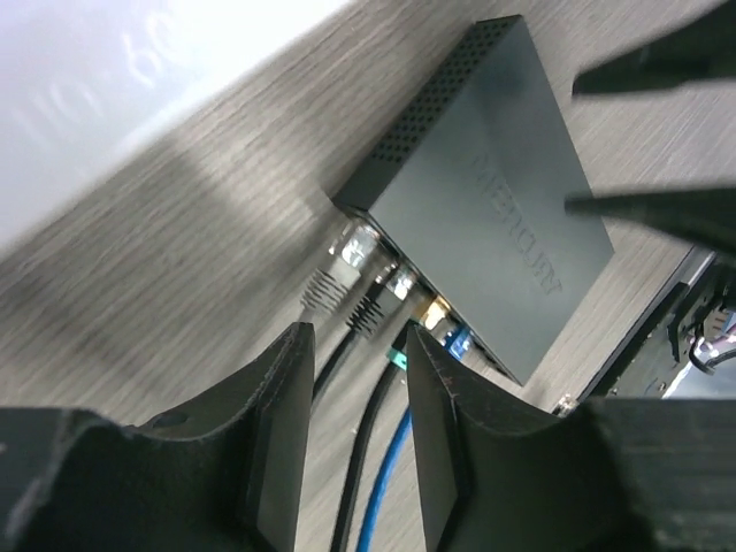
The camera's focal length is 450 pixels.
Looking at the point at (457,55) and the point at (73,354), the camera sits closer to the point at (73,354).
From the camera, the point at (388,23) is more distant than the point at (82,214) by 0.038 m.
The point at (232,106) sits 0.145 m from the camera.
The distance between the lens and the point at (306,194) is 0.169 m.
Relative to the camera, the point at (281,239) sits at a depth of 0.169 m.
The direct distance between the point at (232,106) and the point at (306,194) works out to 0.040 m.
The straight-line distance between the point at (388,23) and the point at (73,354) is 0.157 m.
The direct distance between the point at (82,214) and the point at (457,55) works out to 0.149 m.
